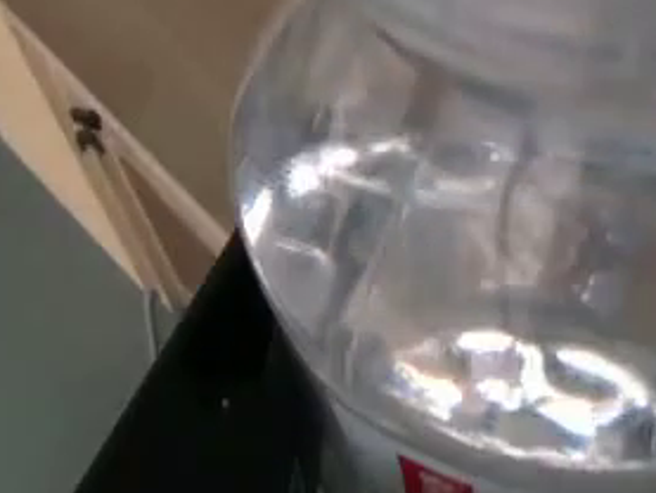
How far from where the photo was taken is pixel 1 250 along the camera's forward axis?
1.487 metres

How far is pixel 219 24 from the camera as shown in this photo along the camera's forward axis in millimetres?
761

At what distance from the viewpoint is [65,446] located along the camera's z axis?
50.36 inches

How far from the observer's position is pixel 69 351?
1.368 metres

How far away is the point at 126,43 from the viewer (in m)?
0.755

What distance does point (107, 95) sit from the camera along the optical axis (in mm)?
720

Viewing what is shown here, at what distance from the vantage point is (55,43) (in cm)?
76.1
